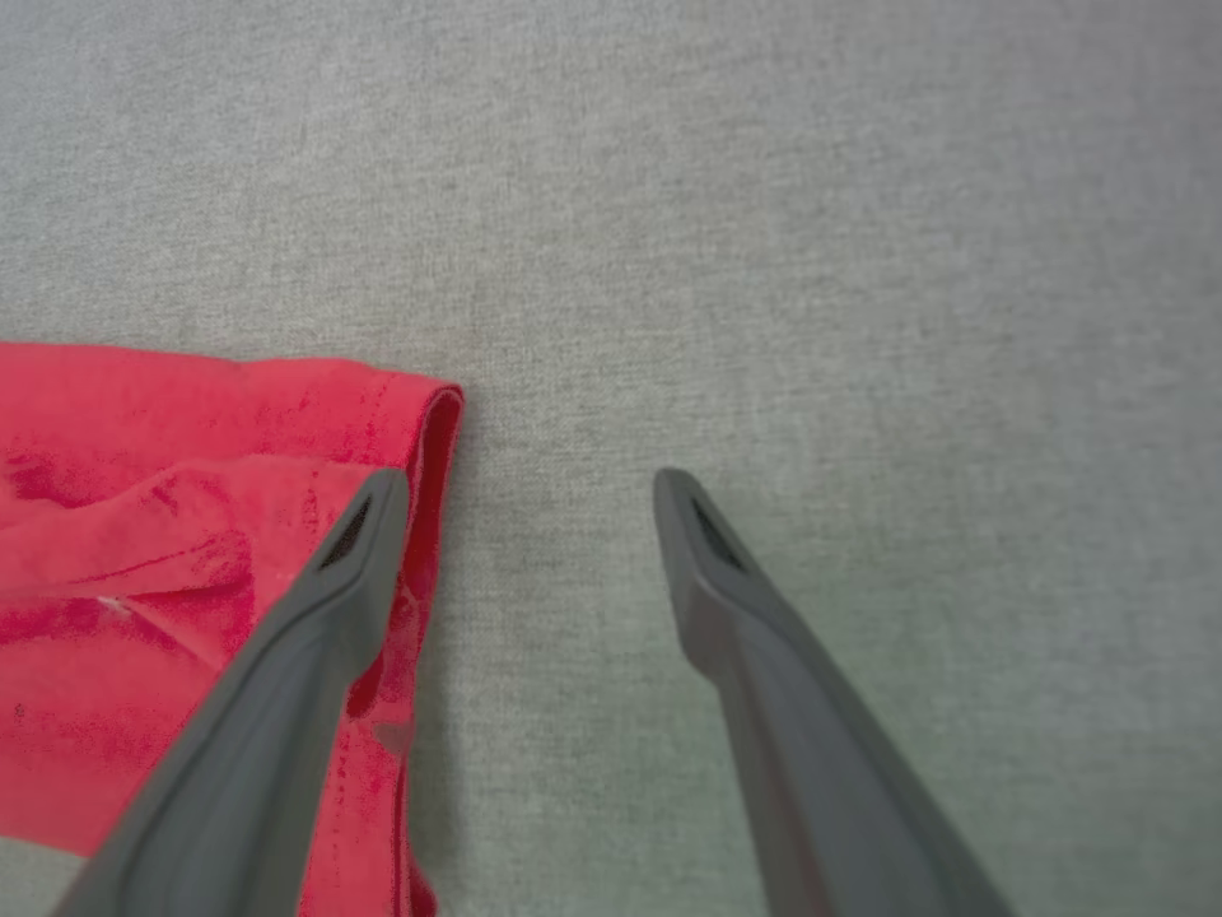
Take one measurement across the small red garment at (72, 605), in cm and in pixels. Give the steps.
Real size ≈ 12.9 cm
Edge pixels: (59, 846), (87, 346)
Size in pixels = √((87 - 59)² + (846 - 346)²) = 501 px
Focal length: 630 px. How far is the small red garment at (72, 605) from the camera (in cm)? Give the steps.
Depth = focal length × real size / size in pixels = 630 × 12.9 / 501 = 16.2 cm
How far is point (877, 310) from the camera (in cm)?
13.3
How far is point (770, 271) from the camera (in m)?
0.139
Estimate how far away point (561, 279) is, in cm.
15.0
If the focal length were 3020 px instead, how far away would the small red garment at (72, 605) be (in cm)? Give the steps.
Depth = focal length × real size / size in pixels = 3020 × 12.9 / 501 = 77.8 cm
